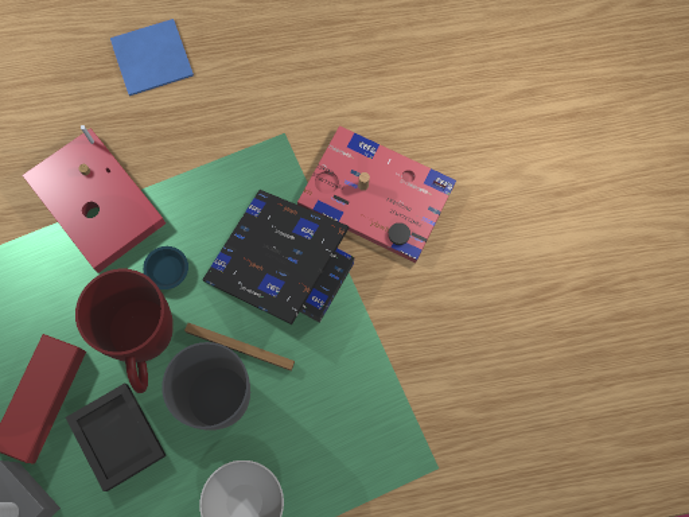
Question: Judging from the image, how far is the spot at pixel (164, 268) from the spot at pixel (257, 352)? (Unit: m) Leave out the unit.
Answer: 0.147

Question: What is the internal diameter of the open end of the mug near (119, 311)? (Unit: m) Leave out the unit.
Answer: 0.083

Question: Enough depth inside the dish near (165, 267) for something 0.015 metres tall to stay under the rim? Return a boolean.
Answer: false

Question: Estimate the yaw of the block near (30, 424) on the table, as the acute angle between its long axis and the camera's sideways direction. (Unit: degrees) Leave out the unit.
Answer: 70

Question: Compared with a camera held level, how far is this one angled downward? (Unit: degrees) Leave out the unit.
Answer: 74

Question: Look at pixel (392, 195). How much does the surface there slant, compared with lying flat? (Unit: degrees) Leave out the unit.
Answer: 0

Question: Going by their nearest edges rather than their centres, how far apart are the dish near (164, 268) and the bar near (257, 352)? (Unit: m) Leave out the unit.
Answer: 0.043

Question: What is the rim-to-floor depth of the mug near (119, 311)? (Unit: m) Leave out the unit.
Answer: 0.096

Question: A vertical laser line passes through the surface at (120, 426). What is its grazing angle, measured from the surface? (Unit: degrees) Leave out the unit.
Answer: 90

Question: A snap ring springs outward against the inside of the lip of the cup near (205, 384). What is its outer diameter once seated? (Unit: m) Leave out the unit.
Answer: 0.080

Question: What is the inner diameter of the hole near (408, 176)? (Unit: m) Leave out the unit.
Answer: 0.016

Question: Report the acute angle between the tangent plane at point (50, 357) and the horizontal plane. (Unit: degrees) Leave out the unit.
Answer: 0

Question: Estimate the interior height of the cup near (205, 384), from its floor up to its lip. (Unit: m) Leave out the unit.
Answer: 0.104

